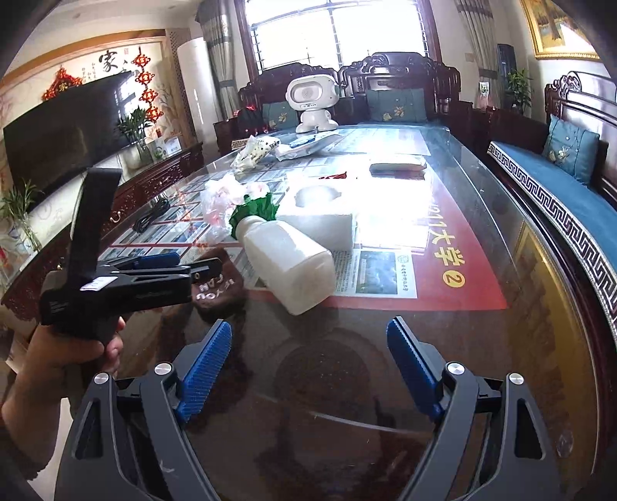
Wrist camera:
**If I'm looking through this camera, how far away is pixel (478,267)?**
20.6 cm

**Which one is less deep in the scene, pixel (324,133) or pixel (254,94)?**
Pixel (324,133)

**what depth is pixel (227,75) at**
195.3 cm

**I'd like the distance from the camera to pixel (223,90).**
204.4 cm

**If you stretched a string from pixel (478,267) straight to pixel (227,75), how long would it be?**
290.7 cm

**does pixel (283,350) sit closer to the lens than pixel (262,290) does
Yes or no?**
Yes

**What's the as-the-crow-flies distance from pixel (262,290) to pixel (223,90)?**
277.9 cm

